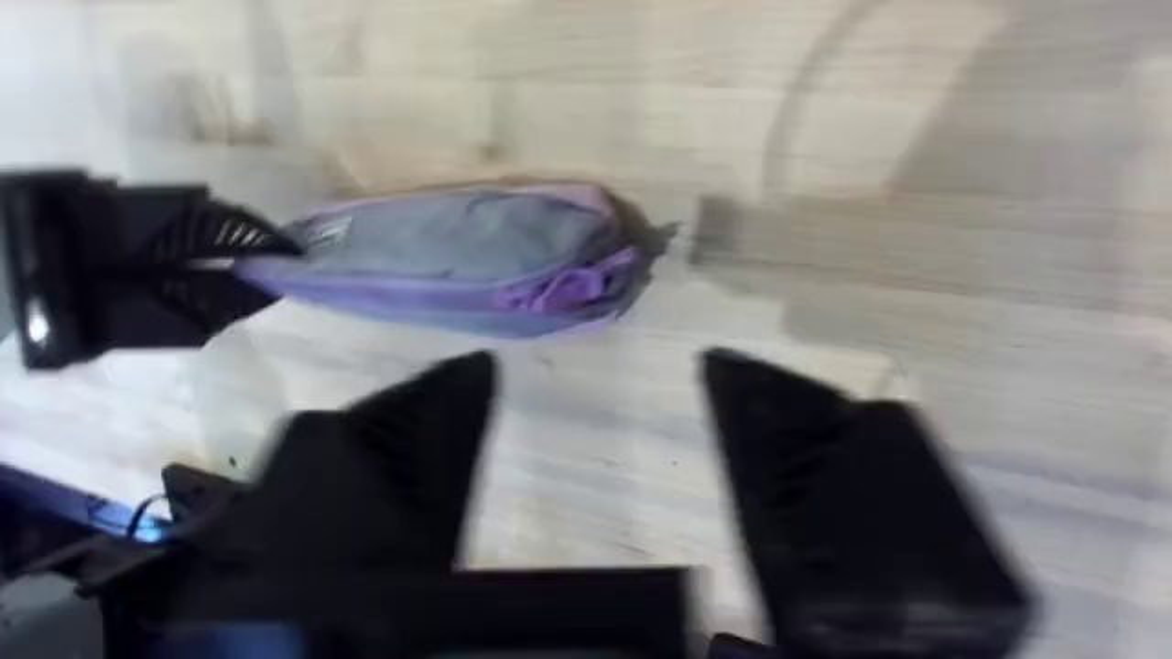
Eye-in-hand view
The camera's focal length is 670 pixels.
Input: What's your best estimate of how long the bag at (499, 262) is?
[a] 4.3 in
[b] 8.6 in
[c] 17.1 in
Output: b
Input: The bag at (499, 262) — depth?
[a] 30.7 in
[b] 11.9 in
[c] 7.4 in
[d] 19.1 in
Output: b
